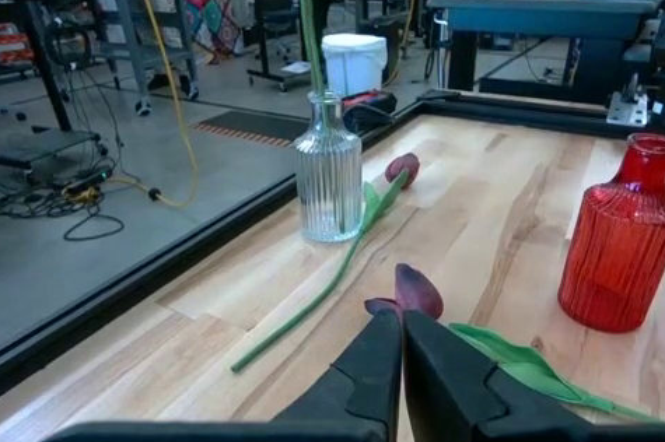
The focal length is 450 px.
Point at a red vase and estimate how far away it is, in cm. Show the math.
Position in the image: (630, 221)
Endpoints: (588, 324), (662, 135)
Span in pixels = sqrt((662 - 588)^2 + (324 - 135)^2) = 203 px
Physical span: about 13.0 cm
Depth = focal length * physical span / span in pixels = 450 * 13.0 / 203 = 28.8 cm
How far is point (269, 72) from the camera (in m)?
4.751
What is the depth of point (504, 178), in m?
0.536
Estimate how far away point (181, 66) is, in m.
4.501
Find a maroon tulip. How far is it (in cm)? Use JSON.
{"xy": [406, 161], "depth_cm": 50.4}
